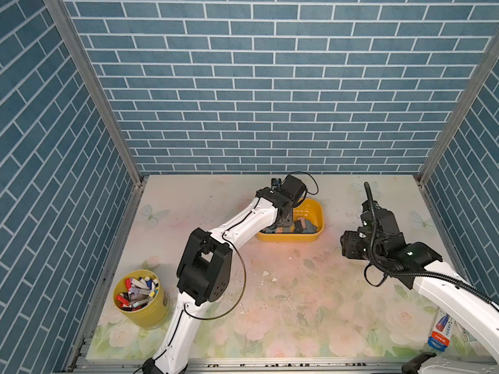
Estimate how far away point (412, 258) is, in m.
0.567
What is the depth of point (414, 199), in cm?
117.7
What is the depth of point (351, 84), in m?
0.955
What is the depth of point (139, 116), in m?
1.045
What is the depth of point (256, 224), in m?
0.657
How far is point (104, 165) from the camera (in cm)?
104.3
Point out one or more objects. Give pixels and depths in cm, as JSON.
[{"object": "yellow cup of pens", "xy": [137, 294], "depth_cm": 80.6}]
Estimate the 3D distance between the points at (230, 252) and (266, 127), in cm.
64.2
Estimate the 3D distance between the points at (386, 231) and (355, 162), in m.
0.660
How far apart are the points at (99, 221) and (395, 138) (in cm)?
108.8
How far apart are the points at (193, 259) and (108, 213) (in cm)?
63.5
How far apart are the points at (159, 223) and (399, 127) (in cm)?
94.2
